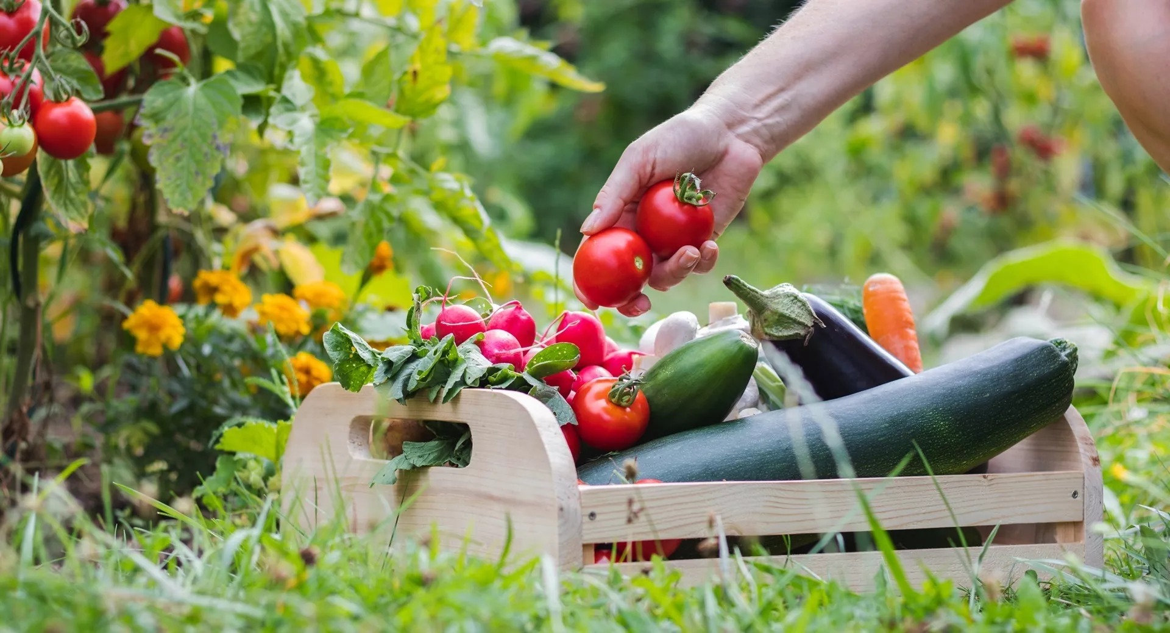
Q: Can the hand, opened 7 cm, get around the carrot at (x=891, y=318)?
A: yes
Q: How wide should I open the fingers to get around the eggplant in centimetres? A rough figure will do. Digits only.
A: 7
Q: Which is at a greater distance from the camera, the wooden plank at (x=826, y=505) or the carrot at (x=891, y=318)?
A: carrot
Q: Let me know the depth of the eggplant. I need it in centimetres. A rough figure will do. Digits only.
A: 116
